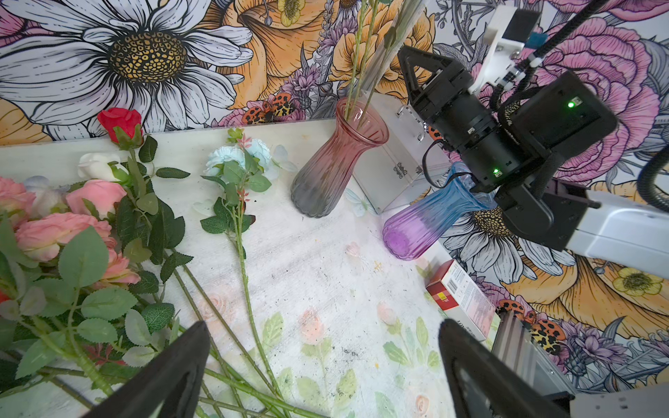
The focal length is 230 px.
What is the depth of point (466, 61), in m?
0.57
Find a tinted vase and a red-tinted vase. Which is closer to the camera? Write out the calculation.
Tinted vase: pixel (414, 228), depth ≈ 50.3 cm
Red-tinted vase: pixel (321, 179), depth ≈ 43.4 cm
Depths: 43.4 < 50.3
Closer to the camera: red-tinted vase
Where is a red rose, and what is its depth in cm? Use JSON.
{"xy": [112, 118], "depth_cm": 36.5}
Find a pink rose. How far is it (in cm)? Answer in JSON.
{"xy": [105, 193], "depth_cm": 30.7}
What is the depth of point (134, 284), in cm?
28.1
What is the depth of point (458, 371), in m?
0.09
